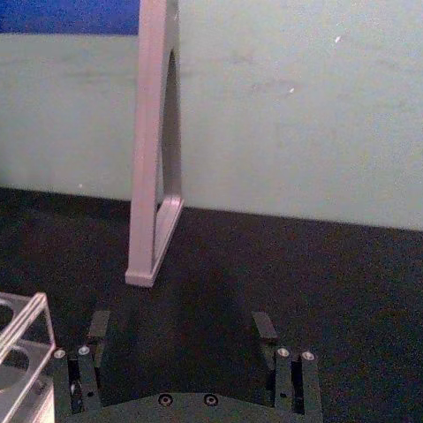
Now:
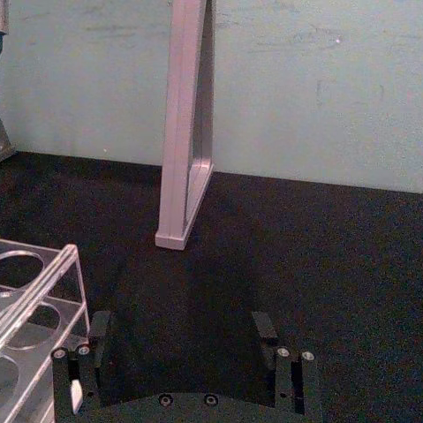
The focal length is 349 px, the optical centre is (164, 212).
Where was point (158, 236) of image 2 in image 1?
[128, 274]
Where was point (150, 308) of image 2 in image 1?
[118, 345]
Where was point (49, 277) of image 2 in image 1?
[20, 325]
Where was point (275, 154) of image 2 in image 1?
[240, 190]
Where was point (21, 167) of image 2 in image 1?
out of view
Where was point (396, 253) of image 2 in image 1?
[346, 285]
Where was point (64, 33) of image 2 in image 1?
[40, 78]
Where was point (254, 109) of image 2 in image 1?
[219, 149]
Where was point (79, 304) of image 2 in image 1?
[48, 346]
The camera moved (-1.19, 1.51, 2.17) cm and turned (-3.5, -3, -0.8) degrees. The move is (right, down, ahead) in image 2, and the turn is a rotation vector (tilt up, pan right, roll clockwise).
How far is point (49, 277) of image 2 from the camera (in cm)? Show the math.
Same point in image 1: (20, 325)
Lens distortion: small
Corrected for the turn = (20, 325) rotated by (3.5, 3, 0.8) degrees = (42, 298)
Parallax in y = 298 - 277 = 21 px
Pixels from centre = 298 - 212 = 86 px
Depth = (focal length * move down - pixels from centre * move ahead) / parallax = (349 * 1.51 - 86 * 2.17) / 21 = (526.99 - 186.62) / 21 = 340.37 / 21 = 16.2 cm
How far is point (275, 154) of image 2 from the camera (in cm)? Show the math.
Same point in image 1: (240, 190)
Lens distortion: small
Corrected for the turn = (240, 190) rotated by (3.5, 3, 0.8) degrees = (260, 169)
Parallax in x = 260 - 275 = -15 px
Pixels from centre = 260 - 164 = 96 px
Depth = (focal length * move right - pixels from centre * move ahead) / parallax = (349 * (-1.19) - 96 * 2.17) / (-15) = (-415.31 - 208.32) / (-15) = -623.63 / (-15) = 41.6 cm
